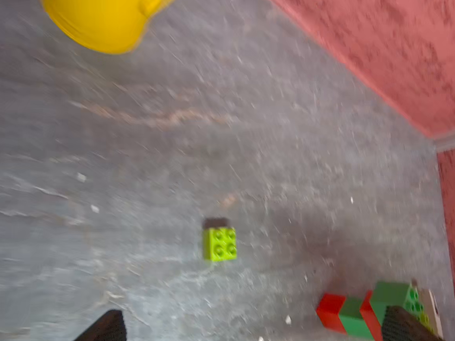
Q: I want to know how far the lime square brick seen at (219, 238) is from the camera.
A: 28.8 centimetres
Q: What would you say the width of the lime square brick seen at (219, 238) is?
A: 3.6 centimetres
